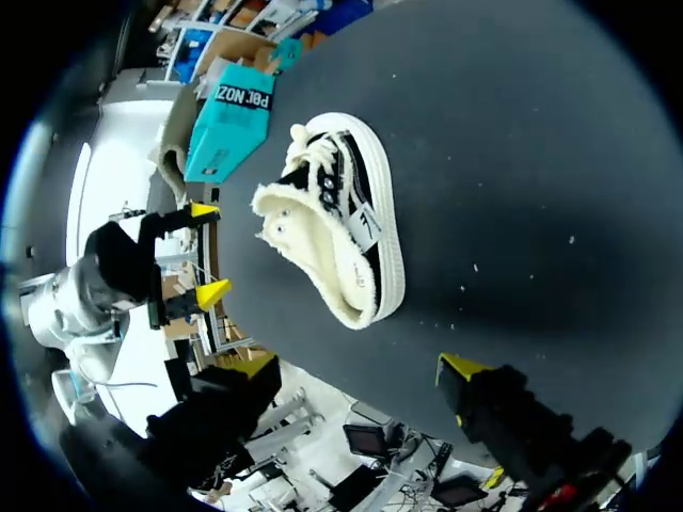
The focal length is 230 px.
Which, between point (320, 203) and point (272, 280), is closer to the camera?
point (320, 203)

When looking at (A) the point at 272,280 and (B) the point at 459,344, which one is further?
(A) the point at 272,280

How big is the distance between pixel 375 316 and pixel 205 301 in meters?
0.170

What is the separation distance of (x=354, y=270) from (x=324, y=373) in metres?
0.213

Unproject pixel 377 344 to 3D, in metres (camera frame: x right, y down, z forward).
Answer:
(0.026, 0.088, 0.267)

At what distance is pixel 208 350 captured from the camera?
1171 millimetres

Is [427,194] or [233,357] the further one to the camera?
[233,357]

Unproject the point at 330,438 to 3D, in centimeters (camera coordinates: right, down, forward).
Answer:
(-24.8, 158.8, 169.8)

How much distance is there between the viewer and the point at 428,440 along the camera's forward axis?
852 mm

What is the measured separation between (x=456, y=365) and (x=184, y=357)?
3.340m

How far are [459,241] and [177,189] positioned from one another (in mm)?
2302

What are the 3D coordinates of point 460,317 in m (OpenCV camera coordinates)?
(0.101, 0.043, 0.197)

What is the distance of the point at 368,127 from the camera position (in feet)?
0.753

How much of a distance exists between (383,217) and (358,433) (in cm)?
108.5

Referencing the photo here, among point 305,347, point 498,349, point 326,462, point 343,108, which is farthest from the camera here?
point 326,462

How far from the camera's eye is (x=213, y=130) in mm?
319

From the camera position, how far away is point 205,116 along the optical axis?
1.559 feet

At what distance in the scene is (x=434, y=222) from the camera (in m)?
0.206

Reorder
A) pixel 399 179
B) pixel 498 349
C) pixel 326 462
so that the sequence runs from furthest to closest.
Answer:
pixel 326 462 → pixel 399 179 → pixel 498 349

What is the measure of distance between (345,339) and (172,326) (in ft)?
5.754

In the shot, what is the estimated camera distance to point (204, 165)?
1.515ft

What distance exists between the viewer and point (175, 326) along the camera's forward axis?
4.239 feet

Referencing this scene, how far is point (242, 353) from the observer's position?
191.9cm
